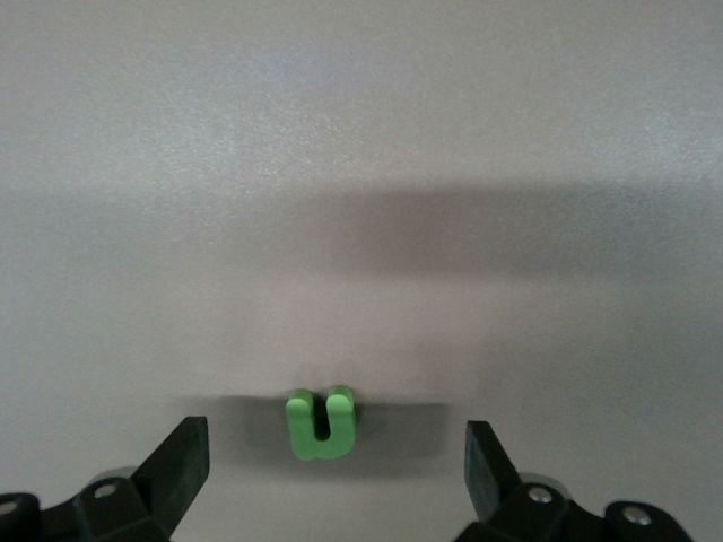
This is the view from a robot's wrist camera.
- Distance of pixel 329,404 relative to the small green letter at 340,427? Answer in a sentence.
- From the small green letter at 340,427 to pixel 329,404 it is 0.9 cm.
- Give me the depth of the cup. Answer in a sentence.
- I don't see any cup in this image.
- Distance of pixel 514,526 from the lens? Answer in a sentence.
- Pixel 514,526 is at a depth of 9.0 cm.
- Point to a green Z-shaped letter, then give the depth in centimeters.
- The camera can't see the green Z-shaped letter from here.
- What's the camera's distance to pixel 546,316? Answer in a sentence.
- Pixel 546,316 sits 15.0 cm from the camera.
